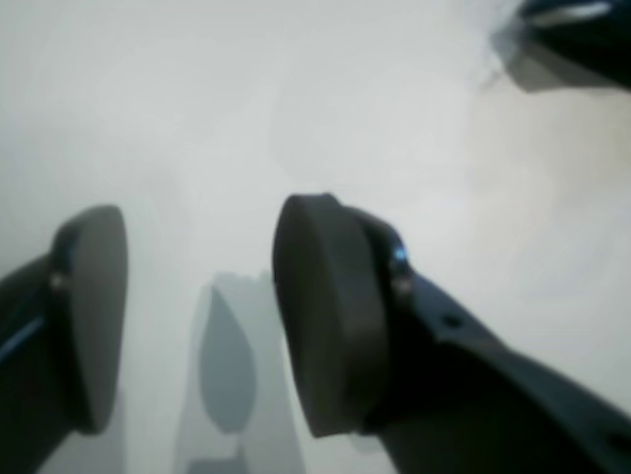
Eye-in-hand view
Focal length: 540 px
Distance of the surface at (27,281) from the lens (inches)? 3.3 in.
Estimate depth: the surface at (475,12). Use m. 0.163 m.
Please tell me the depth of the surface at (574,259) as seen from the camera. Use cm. 15.8 cm.
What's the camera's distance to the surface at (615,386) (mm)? 156 mm.
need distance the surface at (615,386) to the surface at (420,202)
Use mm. 71 mm.
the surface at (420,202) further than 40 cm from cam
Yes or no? No.
